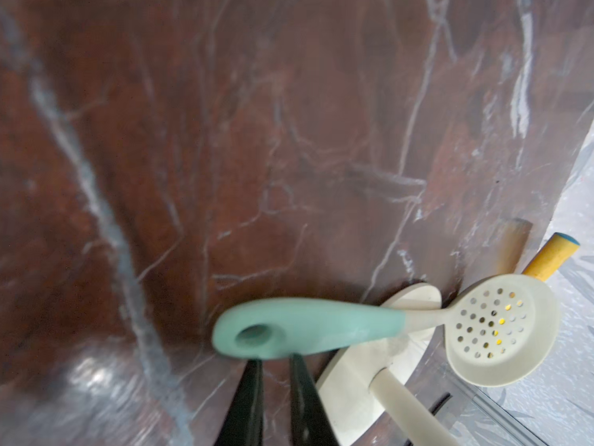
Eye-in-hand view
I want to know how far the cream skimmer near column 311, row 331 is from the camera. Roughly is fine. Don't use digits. Eleven centimetres.
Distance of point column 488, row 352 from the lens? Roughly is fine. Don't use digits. Twenty-five centimetres.
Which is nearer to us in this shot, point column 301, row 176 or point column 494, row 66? Point column 301, row 176.
